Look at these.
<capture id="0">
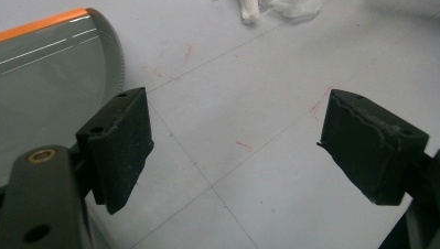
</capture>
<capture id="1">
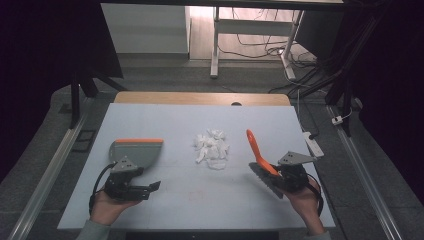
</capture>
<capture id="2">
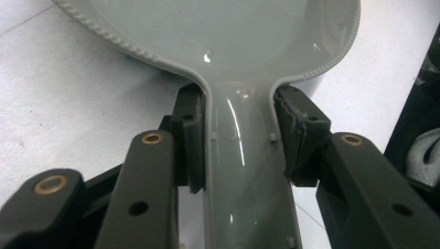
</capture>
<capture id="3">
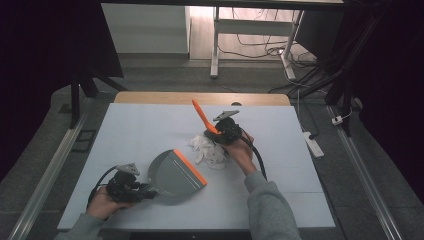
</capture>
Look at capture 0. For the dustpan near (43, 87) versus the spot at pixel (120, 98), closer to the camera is the spot at pixel (120, 98).
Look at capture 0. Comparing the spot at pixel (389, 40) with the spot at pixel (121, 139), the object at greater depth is the spot at pixel (389, 40).
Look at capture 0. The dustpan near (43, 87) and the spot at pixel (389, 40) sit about 35.4 centimeters from each other.
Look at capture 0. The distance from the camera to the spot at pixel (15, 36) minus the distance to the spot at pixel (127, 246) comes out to 5.4 centimeters.
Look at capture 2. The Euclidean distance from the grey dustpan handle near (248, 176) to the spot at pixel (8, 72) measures 11.4 centimeters.
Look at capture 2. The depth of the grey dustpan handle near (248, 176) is 8.7 centimeters.
